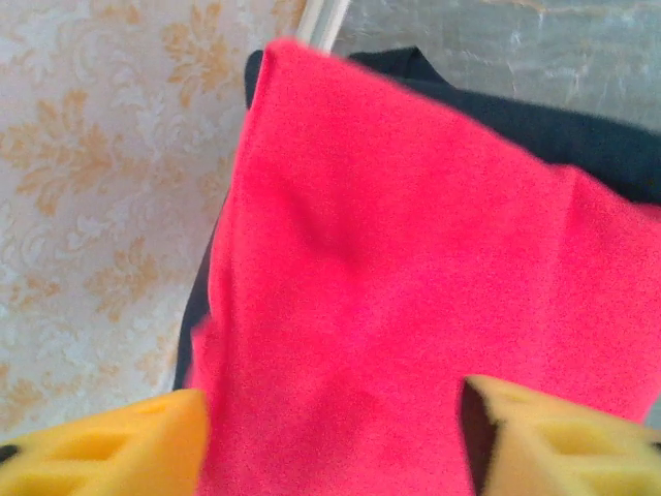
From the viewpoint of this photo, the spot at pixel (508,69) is 8 inches away.
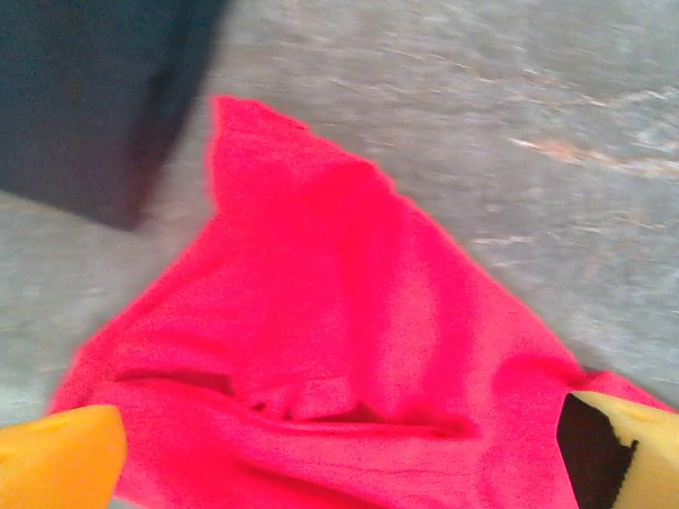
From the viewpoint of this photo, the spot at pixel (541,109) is 9 inches away.
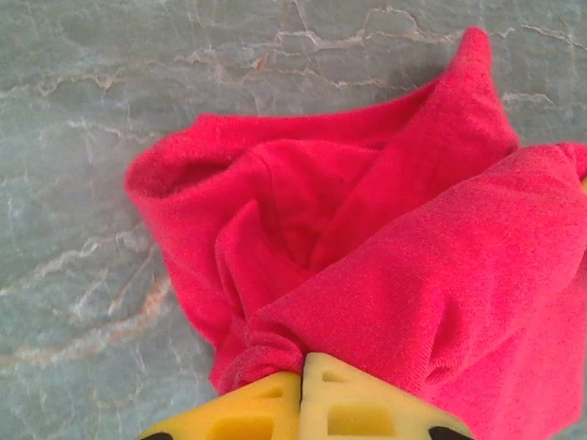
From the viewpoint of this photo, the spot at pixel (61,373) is 7 inches away.
